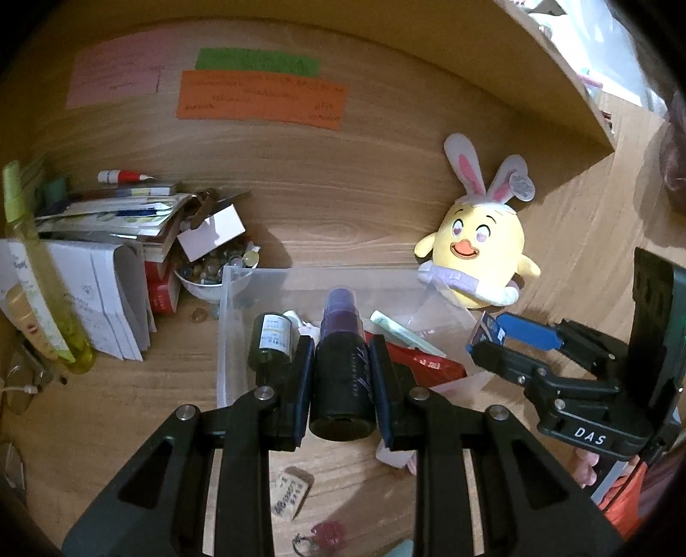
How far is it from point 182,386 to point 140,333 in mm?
70

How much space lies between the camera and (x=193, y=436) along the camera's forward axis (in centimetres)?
5.7

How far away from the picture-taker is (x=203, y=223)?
24.8 cm

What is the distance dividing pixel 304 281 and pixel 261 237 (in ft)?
0.414

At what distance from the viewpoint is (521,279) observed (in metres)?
0.388

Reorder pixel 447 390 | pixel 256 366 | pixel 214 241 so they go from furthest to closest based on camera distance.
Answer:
pixel 214 241
pixel 256 366
pixel 447 390

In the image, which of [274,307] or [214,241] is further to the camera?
[274,307]

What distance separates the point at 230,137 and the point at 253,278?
175mm

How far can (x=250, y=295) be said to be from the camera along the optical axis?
26.8cm

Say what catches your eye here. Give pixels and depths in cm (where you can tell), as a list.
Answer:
- yellow-green bottle (43, 274)
- red packet (422, 362): 23.2 cm
- dark spray bottle (341, 377): 9.3 cm

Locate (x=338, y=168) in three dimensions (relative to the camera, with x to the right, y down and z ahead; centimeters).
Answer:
(-0.7, -15.0, 33.9)

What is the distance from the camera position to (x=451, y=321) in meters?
0.301

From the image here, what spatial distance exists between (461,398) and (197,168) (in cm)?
40.4

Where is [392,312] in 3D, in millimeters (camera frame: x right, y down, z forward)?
(68, 47, 358)

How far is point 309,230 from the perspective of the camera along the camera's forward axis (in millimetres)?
381

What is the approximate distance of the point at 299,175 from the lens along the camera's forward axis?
327 mm

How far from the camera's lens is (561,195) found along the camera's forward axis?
0.979ft

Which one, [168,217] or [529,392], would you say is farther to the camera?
[168,217]
